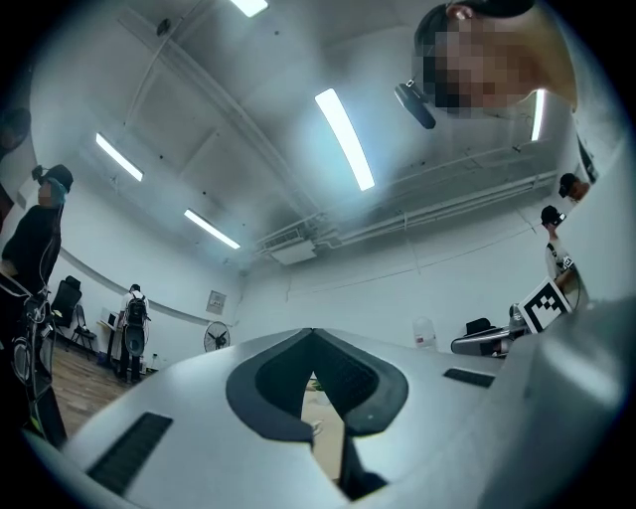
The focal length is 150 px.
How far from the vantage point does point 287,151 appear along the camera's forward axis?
6.927ft

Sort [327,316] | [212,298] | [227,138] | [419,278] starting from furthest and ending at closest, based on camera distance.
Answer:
[212,298], [327,316], [419,278], [227,138]

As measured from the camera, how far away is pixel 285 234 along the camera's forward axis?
2.883 metres

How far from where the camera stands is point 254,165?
2.052 m

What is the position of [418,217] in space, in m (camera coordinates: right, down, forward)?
(1.720, -0.605, 2.163)

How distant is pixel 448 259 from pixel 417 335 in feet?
4.565

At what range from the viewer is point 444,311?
1.736 meters

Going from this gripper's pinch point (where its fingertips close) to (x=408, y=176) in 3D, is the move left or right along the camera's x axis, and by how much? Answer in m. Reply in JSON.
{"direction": "right", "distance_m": 1.331}

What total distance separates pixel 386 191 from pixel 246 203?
282.5 centimetres

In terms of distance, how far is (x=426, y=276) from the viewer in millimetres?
2121

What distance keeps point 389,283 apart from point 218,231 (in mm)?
3268

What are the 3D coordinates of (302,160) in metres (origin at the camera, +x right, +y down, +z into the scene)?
(-0.214, -1.552, 2.252)

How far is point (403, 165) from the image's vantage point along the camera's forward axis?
235.6 centimetres

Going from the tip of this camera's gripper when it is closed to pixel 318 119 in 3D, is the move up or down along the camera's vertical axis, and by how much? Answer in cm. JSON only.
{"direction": "up", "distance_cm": 197.6}

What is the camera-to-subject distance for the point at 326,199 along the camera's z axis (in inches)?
114.85

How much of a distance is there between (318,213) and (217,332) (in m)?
3.285

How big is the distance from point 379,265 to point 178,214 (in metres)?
4.571

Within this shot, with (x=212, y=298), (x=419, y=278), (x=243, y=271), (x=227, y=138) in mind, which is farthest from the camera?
(x=243, y=271)

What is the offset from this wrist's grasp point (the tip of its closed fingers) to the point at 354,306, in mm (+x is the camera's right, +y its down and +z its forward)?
(682, 895, 2418)

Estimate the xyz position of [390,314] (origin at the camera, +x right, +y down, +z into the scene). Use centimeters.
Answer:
(119.8, 98.5, 215.7)

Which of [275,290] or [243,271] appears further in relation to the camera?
[243,271]

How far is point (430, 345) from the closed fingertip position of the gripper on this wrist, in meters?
2.283

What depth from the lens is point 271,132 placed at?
72.52 inches

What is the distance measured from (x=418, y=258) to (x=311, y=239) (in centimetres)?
205.3

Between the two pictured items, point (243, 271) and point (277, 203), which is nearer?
point (277, 203)

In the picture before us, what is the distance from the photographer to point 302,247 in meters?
3.004

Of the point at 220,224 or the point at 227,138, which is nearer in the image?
the point at 227,138
